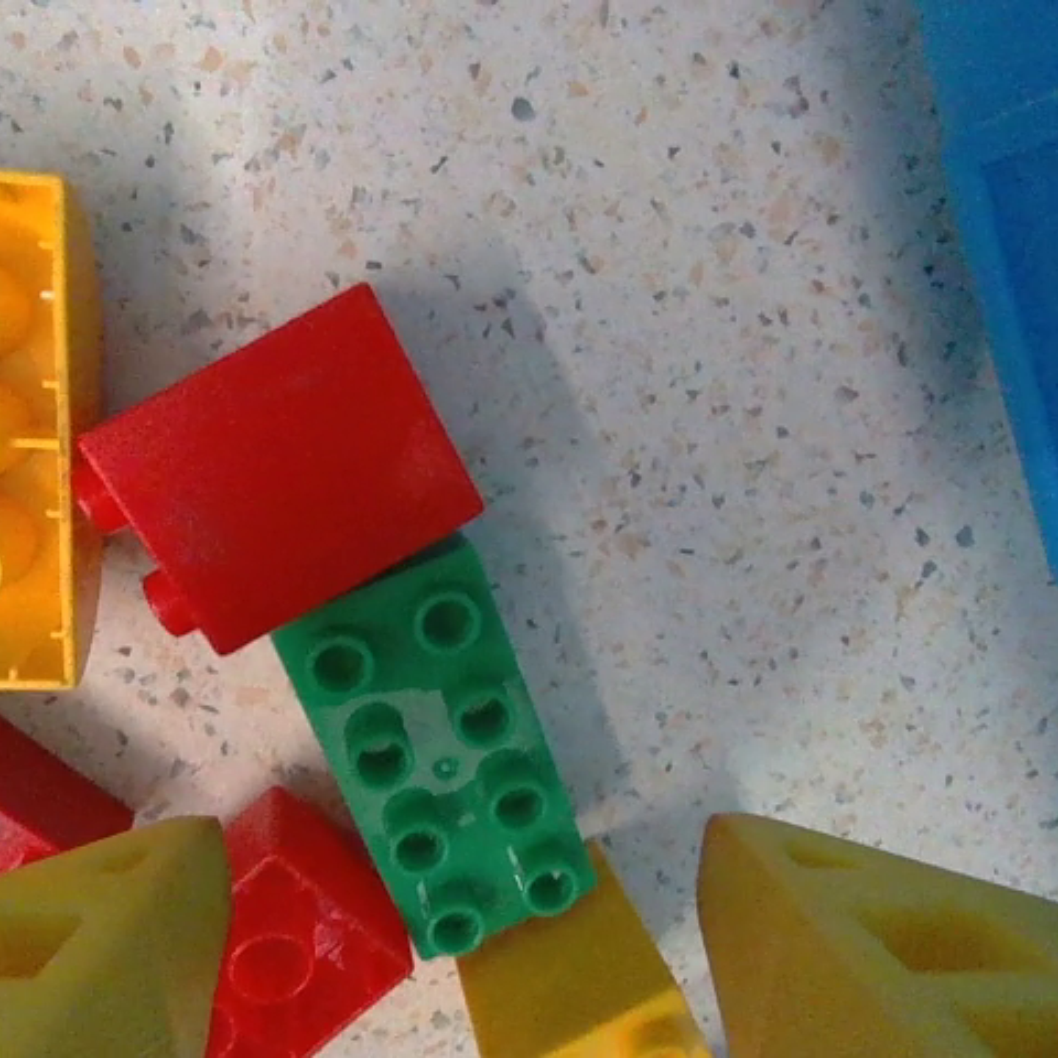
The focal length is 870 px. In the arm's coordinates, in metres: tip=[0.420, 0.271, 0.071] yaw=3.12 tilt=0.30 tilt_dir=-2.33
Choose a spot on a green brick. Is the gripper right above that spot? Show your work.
Green brick: at (439, 774)
Where the gripper would land: (413, 720)
Gap right in the picture ≈ 0.004 m
Gap up in the picture ≈ -0.010 m
Picture right, in the arm's axes = (cos(yaw), sin(yaw)) = (cos(3.12), sin(3.12)) = (-1.000, 0.022)
Picture up, in the arm's axes = (-sin(yaw), cos(yaw)) = (-0.022, -1.000)
Move = gap right × picture right + gap up × picture up = 0.004 × (-1.000, 0.022) + (-0.010) × (-0.022, -1.000) = (-0.004, 0.010) m
Goal = tip + move = (0.420, 0.271) + (-0.004, 0.010) = (0.416, 0.281) m
Length of the move = √((-0.004)² + 0.010²) = 0.011 m
Lined up (within 0.02 m)? 0.011 < 0.02, so yes
